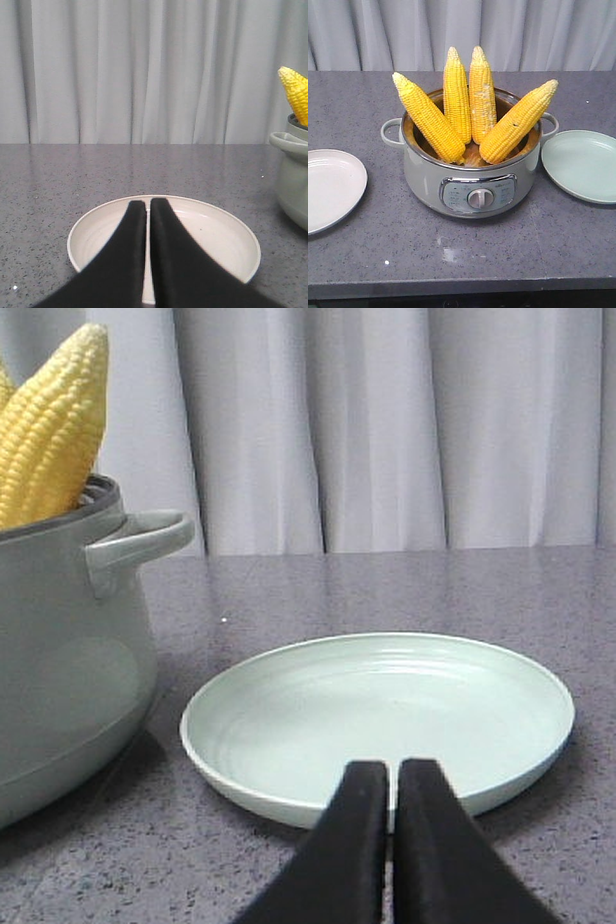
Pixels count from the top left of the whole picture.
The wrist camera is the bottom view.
Is the green plate seen at column 365, row 703 leftwards compared to the claw?
Answer: yep
How far from the camera would you say the green plate seen at column 365, row 703 is in centimeters?
Answer: 44.3 centimetres
